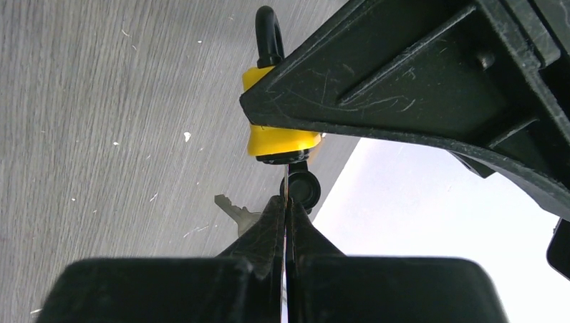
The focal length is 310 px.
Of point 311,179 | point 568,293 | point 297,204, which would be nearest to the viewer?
point 297,204

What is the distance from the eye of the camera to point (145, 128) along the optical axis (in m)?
0.236

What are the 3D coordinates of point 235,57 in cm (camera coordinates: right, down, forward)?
(-4.2, -8.9, 26.7)

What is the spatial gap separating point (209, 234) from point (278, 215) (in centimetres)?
32.2

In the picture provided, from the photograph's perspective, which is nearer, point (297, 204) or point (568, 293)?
point (297, 204)

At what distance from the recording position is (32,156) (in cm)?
18.4

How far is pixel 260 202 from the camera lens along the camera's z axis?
48.0 cm

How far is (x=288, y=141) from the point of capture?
4.75 inches

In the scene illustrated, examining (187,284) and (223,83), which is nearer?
(187,284)

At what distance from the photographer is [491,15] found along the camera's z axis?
83 mm

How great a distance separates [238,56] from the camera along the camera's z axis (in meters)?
0.268

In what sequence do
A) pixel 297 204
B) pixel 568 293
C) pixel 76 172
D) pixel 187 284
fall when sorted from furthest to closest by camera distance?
pixel 568 293 > pixel 76 172 > pixel 297 204 > pixel 187 284

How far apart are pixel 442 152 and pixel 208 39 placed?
0.571 m

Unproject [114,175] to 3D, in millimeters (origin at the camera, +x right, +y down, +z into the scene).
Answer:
(-130, 11, 238)

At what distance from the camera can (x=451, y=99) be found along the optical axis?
10.1 cm

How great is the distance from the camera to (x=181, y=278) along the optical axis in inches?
1.26

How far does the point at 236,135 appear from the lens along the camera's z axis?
0.332m

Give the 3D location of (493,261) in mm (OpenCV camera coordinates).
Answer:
(421, 201, 609)

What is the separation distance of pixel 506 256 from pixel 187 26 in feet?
2.269

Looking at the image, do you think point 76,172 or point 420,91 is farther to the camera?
point 76,172

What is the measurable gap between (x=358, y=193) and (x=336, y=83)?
2.215 ft

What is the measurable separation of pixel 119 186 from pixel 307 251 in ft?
0.711

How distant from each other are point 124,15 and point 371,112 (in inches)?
6.21
